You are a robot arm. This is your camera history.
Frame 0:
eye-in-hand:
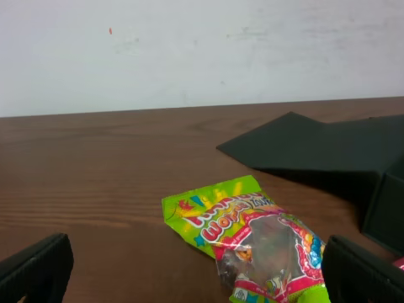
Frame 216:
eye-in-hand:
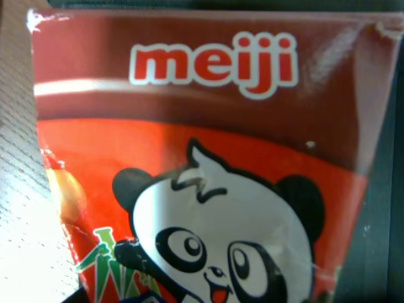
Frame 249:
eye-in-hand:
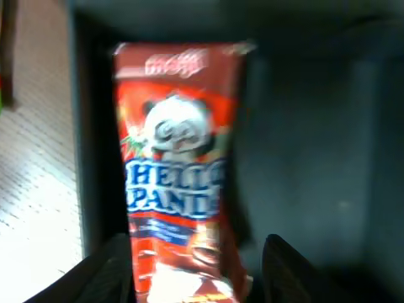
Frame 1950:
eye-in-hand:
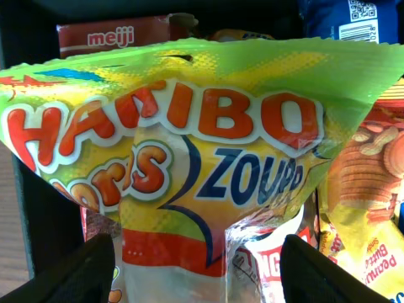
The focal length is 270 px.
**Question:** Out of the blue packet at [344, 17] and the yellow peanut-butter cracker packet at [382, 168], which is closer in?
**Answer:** yellow peanut-butter cracker packet

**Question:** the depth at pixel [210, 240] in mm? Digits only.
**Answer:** 80

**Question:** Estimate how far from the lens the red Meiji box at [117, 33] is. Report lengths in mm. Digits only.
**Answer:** 125

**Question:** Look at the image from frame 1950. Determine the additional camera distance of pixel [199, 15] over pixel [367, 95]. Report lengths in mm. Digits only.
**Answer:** 59

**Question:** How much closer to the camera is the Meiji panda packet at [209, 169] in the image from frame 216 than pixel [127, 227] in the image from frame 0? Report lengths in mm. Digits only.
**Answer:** 259

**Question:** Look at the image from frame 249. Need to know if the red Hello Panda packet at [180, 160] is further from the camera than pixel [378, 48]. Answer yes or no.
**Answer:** no

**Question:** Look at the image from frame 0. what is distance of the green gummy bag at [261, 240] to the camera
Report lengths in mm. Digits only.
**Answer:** 246

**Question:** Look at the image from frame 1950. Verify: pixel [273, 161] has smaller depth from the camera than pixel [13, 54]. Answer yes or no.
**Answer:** yes

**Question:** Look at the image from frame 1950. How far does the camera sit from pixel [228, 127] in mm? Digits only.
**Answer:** 79

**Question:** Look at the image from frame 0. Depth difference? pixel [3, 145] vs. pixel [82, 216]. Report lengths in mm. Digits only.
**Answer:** 176

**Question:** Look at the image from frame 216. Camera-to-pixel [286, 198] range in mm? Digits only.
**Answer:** 62

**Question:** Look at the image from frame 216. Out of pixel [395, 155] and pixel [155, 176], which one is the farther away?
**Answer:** pixel [395, 155]

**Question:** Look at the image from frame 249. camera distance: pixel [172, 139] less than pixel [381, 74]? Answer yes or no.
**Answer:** yes

